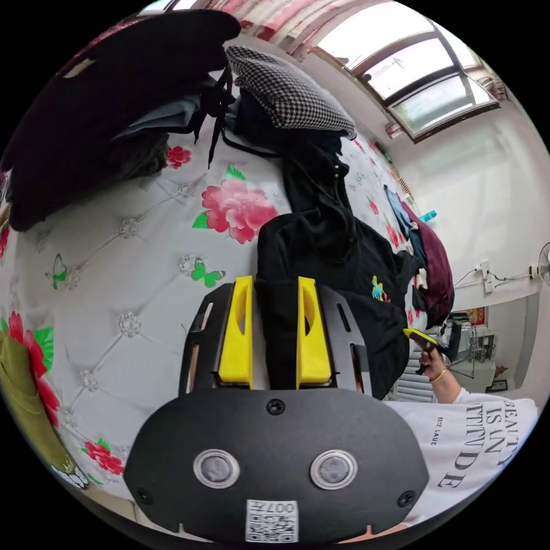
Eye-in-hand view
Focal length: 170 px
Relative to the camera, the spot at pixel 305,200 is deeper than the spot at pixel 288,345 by 12.7 centimeters.
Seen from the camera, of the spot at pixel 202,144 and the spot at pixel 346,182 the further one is the spot at pixel 346,182.
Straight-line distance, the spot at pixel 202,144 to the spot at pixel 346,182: 51.1 centimeters.
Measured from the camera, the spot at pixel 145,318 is 17.2 centimeters away.
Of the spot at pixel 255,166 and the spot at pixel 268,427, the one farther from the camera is the spot at pixel 255,166.
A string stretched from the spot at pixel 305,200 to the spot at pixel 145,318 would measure 37.8 centimeters.
